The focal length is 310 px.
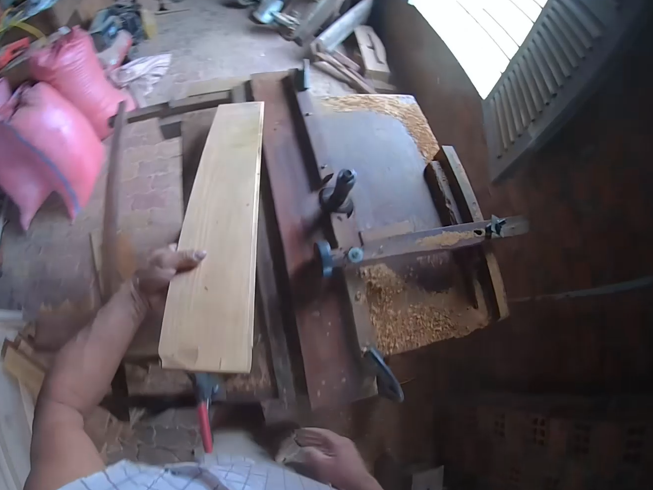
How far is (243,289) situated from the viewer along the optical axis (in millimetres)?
409

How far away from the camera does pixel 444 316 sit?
2.297ft

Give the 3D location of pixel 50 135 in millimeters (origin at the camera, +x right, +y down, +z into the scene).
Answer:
(-1412, -608, 1036)

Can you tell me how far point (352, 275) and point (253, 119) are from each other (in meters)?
0.43

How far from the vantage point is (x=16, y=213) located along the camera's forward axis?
1.16 meters

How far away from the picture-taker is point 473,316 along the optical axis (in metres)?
0.69

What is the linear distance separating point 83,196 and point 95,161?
0.711 feet

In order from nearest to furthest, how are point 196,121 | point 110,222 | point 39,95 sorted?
point 110,222 → point 196,121 → point 39,95

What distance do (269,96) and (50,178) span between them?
144.7 cm

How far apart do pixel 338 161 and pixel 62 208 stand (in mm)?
1620

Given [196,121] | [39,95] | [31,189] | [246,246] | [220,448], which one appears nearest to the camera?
[246,246]

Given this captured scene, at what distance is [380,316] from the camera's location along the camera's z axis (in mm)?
680

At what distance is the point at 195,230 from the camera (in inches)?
18.27

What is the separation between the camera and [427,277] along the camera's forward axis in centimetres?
73.3

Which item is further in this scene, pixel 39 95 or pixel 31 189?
pixel 31 189

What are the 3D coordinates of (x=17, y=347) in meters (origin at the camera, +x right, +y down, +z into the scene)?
(-1.490, 0.513, 0.845)

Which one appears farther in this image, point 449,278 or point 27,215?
point 27,215

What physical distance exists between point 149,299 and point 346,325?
1.279 feet

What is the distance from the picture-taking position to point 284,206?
700 millimetres

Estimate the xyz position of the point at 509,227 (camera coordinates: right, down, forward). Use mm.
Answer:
(484, -46, 695)

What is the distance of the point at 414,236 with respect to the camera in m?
0.66

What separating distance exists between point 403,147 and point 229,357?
752mm

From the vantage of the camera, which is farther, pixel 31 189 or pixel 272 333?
pixel 31 189
